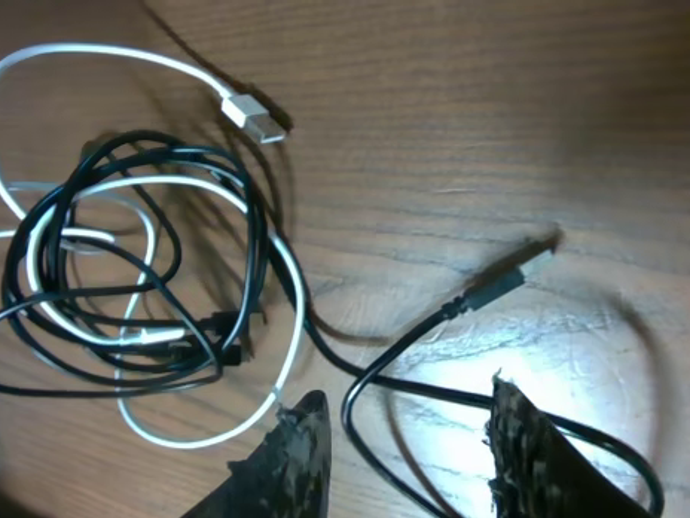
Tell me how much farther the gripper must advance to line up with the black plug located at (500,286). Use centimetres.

8.6 cm.

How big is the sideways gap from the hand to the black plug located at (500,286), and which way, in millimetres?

Right 37 mm.

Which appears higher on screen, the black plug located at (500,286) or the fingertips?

The black plug located at (500,286).

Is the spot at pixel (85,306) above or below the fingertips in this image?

Above.

